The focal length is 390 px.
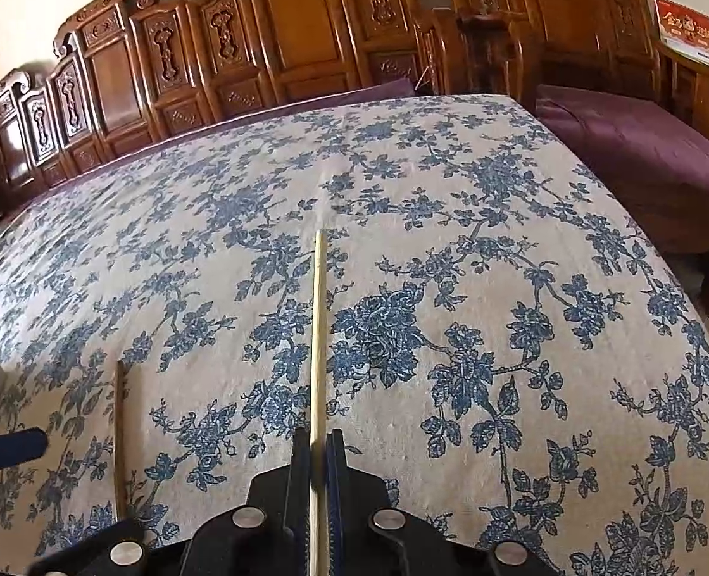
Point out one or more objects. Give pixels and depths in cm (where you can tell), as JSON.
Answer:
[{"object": "table", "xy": [542, 249], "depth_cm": 22.9}, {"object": "pale chopstick", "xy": [318, 325]}]

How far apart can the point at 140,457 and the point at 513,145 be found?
40.5 cm

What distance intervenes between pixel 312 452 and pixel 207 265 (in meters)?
0.204

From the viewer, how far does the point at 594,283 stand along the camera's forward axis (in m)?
0.200

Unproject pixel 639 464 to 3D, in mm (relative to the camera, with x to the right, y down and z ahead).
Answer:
(122, 67, 119)

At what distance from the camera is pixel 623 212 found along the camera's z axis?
0.825 ft

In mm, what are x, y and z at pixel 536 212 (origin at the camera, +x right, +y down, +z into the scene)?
(131, -58, 258)

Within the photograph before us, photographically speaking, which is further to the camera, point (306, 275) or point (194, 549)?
point (306, 275)

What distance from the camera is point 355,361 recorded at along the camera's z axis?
185mm

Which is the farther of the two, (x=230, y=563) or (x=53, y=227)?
(x=53, y=227)

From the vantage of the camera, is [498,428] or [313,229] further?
[313,229]

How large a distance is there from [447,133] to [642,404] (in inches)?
13.43

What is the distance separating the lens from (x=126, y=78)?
1.087 m

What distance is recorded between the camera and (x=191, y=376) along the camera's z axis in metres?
0.195

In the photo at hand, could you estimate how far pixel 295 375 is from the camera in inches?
7.22

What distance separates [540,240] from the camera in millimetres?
236

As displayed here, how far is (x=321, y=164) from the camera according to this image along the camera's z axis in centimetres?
37.7

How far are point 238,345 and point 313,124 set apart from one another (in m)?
0.382
